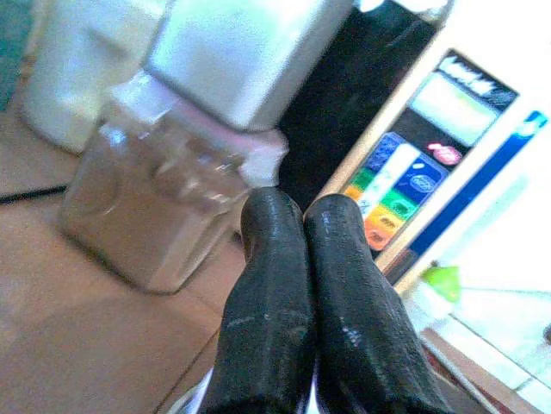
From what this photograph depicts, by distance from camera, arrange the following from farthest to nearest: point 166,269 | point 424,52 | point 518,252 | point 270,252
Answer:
1. point 518,252
2. point 424,52
3. point 166,269
4. point 270,252

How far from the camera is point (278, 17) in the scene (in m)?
0.19

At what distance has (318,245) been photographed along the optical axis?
77mm

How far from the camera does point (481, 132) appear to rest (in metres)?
0.30

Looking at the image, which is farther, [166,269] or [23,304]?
[166,269]

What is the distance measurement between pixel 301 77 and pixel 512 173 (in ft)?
0.68

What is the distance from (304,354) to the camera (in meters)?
0.06

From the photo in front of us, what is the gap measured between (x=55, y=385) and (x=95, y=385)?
0.066 ft

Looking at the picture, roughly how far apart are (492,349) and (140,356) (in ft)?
1.68

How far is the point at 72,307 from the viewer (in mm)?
225

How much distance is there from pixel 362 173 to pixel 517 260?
0.31 metres

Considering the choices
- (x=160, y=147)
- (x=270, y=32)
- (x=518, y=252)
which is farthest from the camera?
(x=518, y=252)

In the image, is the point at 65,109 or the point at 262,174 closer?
the point at 262,174

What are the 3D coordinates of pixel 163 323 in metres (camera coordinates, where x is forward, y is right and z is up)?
(0.256, -0.084, -0.084)

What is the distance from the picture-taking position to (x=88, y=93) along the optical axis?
1.073 ft

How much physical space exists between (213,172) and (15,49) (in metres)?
0.24

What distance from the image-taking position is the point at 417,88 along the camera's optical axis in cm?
30.1

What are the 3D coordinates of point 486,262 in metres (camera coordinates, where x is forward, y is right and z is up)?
(0.484, 0.295, -0.075)

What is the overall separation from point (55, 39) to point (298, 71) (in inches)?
9.24

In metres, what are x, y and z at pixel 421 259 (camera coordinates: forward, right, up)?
(0.344, 0.144, -0.050)

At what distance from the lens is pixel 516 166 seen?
302mm

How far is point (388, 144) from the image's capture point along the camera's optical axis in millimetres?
320

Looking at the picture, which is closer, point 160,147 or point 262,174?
point 160,147
